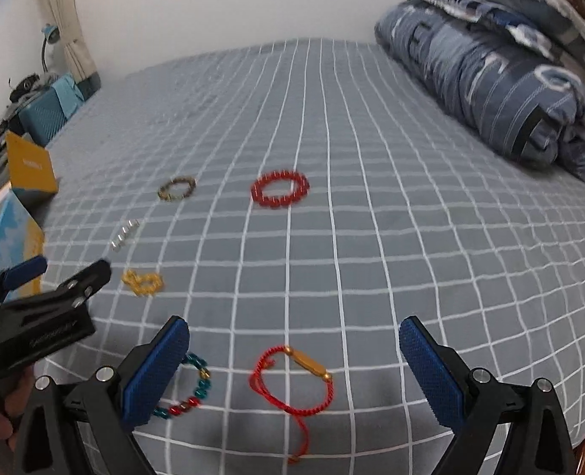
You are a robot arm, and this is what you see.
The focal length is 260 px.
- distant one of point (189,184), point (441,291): point (189,184)
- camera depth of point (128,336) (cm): 21.7
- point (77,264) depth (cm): 28.1
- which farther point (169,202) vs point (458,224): point (169,202)
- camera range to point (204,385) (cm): 18.4
